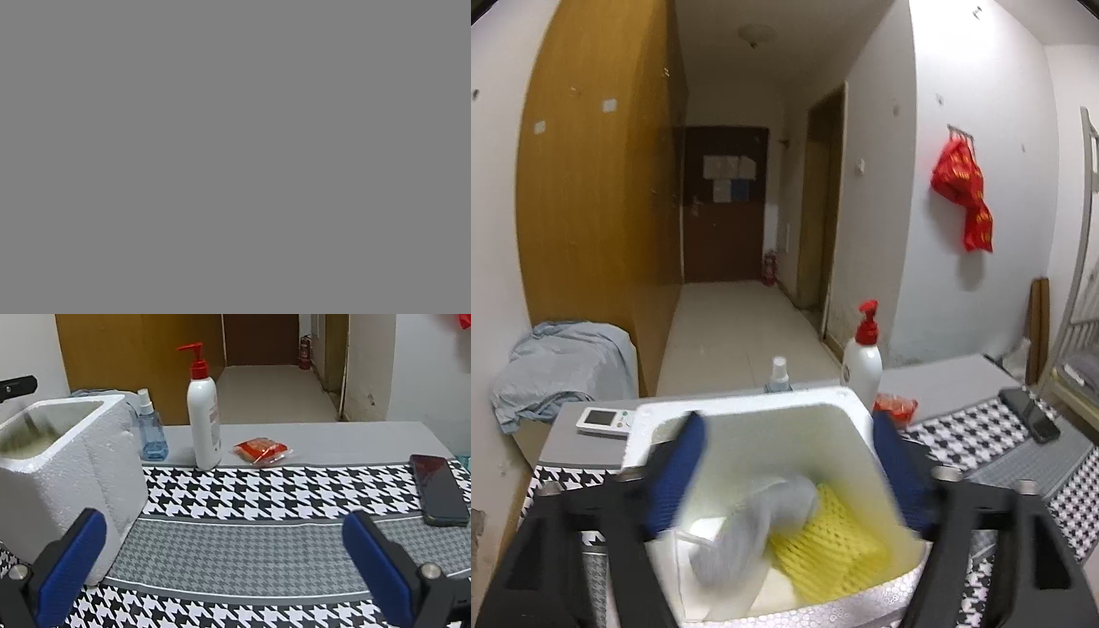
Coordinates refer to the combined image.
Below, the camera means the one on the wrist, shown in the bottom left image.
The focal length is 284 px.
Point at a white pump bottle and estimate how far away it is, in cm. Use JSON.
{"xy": [204, 424], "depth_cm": 42.5}
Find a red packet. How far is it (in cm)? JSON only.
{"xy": [260, 450], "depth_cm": 46.1}
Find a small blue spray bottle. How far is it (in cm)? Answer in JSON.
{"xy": [152, 434], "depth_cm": 48.7}
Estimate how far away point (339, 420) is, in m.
2.199
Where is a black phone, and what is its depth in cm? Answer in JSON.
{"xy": [438, 489], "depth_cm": 32.6}
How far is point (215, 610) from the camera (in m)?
0.238
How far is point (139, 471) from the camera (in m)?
0.377
